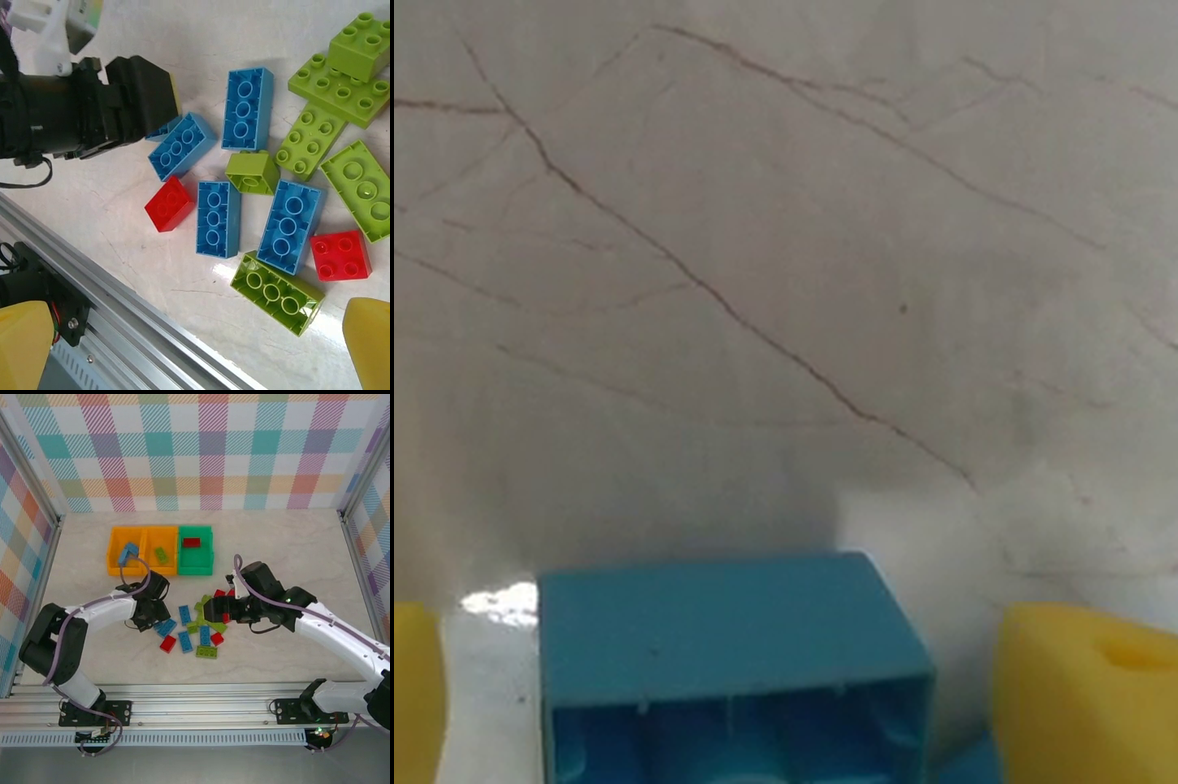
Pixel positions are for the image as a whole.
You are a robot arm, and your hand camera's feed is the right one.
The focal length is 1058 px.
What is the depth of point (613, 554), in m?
0.10
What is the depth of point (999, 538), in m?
0.11
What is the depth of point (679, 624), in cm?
9.1
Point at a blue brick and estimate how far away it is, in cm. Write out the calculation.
Location: (731, 648)
Edges: (542, 727), (929, 727)
Span in pixels = 929 - 542 = 387 px
True span ≈ 3.2 cm
Distance from the camera = focal length · true span / span in pixels = 1058 · 3.2 / 387 = 8.7 cm
